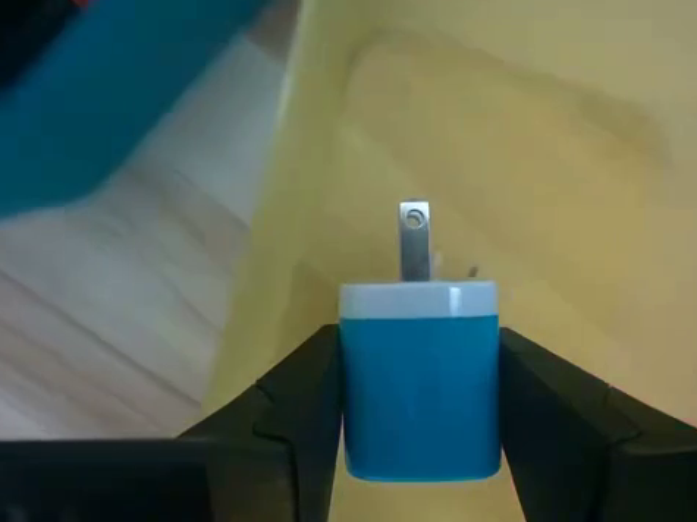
[request] What depth would a depth sensor at the camera report for the yellow bin at x=517, y=159?
[reply] 15.2 cm.
[request] How far apart are point x=413, y=408 and point x=545, y=497 in real space, point to point?
[reply] 2.8 cm.
[request] Guess how far point x=619, y=238 is from the lens.
[reply] 15.6 cm.
[request] Out of point x=489, y=420 and point x=5, y=311, which is closer in?
[reply] Point x=489, y=420.
[request] Work out how far point x=385, y=455 is from the camera's viewpoint.
[reply] 9.4 cm.
[request] At what distance from the camera does point x=545, y=497 appear?
[reply] 7.4 cm.
[request] Depth to point x=389, y=339, please.
[reply] 9.5 cm.
